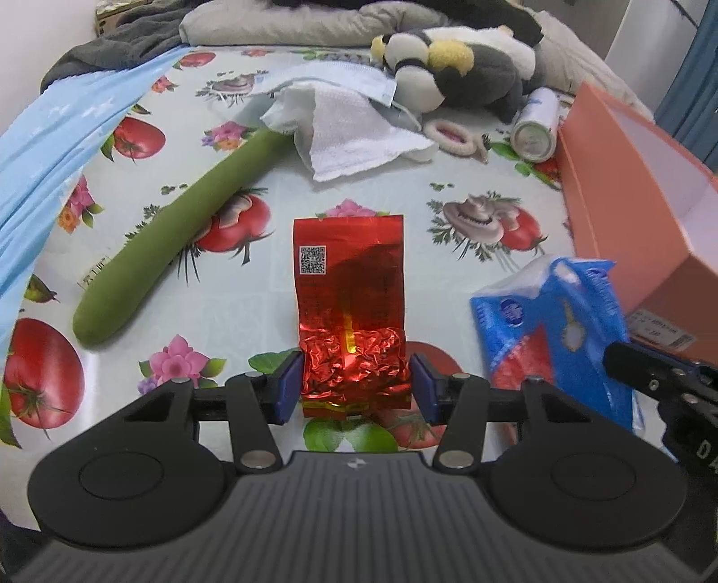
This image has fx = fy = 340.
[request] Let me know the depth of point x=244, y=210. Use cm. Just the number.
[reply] 25.6
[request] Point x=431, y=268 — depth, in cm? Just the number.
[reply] 24.7
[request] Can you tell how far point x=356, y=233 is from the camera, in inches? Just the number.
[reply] 5.9
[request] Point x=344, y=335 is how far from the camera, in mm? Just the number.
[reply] 153
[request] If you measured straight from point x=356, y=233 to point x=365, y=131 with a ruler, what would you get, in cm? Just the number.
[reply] 19.5
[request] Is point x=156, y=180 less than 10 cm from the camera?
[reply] nope
